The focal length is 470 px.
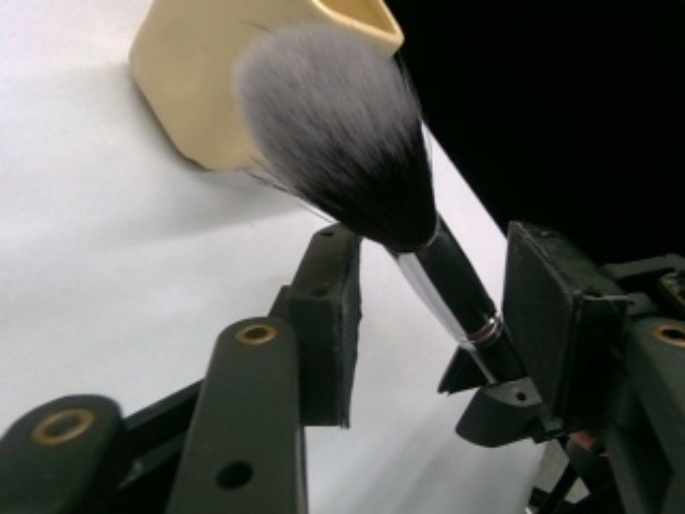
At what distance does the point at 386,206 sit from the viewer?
7.1 cm

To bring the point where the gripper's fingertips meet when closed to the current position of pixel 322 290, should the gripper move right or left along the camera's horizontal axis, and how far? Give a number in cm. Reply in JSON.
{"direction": "left", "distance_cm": 2.4}

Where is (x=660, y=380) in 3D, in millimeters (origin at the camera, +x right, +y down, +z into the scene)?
(43, 17, 58)

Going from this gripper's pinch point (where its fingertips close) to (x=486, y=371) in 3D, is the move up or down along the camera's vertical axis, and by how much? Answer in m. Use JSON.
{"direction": "down", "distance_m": 0.031}

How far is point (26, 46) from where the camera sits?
0.226 metres

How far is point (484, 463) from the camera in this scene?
10.94 inches

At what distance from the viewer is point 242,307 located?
228 mm

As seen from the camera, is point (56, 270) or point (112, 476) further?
point (56, 270)

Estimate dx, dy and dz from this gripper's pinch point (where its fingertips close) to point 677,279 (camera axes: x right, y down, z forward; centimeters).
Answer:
(11.4, 0.7, 6.4)

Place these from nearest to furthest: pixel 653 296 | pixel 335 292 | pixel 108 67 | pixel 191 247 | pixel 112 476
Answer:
pixel 112 476 < pixel 335 292 < pixel 653 296 < pixel 191 247 < pixel 108 67

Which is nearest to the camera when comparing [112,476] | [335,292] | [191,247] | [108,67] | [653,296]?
[112,476]

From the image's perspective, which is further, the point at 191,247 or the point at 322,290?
the point at 191,247

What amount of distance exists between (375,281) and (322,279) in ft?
0.726

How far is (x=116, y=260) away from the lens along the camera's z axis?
20.0 cm

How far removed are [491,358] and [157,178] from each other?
183 mm

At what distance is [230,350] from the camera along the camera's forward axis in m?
0.070

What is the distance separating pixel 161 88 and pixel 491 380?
0.204 metres

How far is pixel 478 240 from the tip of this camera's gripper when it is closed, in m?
0.339

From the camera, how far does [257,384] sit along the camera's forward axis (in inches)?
2.49

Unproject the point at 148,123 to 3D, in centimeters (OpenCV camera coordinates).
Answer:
(-9.9, -6.9, 24.8)

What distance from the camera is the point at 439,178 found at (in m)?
0.442

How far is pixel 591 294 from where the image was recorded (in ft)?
0.233

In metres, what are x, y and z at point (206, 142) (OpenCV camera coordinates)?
(-0.066, -0.056, 0.234)

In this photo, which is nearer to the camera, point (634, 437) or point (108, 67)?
point (634, 437)

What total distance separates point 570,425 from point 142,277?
0.578ft

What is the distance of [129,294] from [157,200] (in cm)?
5.3

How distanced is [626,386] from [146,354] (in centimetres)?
17.0
